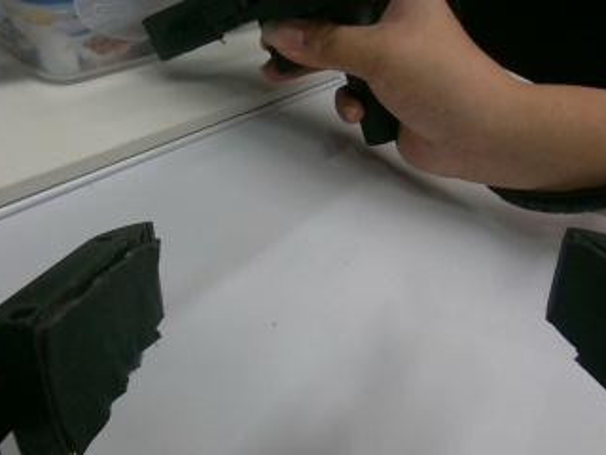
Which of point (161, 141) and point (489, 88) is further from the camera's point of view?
point (161, 141)

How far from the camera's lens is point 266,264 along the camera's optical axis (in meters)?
0.192

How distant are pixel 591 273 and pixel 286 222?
15.1cm

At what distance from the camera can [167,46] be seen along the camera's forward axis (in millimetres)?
233

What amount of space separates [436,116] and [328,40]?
65 mm

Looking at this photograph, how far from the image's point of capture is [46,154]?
0.191 m

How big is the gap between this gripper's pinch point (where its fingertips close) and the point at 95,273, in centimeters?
6.5

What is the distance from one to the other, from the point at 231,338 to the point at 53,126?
0.461 feet

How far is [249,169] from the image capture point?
23.8 centimetres

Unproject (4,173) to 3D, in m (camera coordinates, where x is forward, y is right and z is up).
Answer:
(0.178, -0.127, 0.023)

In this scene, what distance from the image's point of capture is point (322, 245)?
0.208 m

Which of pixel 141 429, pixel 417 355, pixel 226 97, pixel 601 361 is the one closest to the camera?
pixel 601 361

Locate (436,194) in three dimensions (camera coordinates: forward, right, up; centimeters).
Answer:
(26.2, 8.6, 2.1)

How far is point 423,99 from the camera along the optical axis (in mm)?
196

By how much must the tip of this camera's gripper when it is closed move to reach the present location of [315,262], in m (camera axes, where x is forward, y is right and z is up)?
(0.086, -0.007, -0.009)

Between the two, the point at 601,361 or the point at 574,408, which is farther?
the point at 574,408

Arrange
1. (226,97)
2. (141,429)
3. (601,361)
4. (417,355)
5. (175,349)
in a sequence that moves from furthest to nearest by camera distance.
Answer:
(226,97), (417,355), (175,349), (141,429), (601,361)

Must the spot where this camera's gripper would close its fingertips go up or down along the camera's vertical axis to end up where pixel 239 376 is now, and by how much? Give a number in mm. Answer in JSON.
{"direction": "down", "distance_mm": 47}

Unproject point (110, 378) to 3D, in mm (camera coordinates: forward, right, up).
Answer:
(72, -33, -26)

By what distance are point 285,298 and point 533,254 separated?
15.7 centimetres

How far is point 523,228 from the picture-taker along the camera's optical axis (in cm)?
25.6

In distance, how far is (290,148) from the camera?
261 mm

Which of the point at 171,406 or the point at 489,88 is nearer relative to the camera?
the point at 171,406

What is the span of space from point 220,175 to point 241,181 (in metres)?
0.012

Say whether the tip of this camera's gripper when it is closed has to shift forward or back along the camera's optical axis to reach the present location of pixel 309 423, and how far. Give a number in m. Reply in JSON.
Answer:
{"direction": "forward", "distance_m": 0.032}

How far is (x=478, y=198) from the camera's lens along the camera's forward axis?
0.269m

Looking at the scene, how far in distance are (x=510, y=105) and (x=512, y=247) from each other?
0.089m
